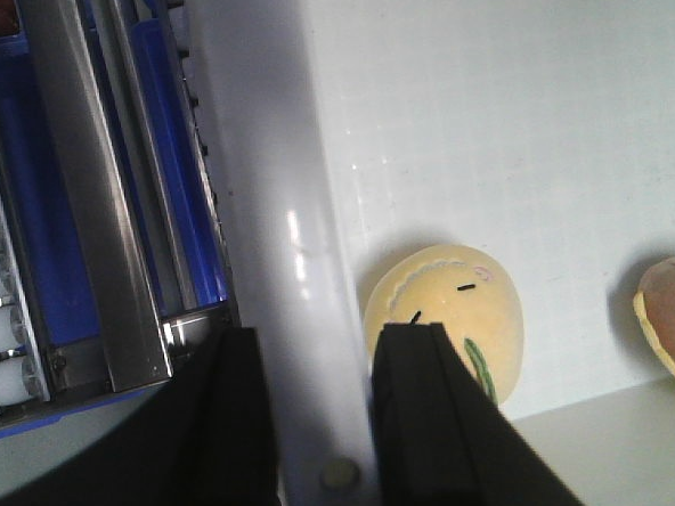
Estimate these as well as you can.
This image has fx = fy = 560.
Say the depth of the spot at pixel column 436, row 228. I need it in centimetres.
31.3
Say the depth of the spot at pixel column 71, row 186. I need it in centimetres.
35.2
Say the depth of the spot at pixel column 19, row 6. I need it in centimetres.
34.7
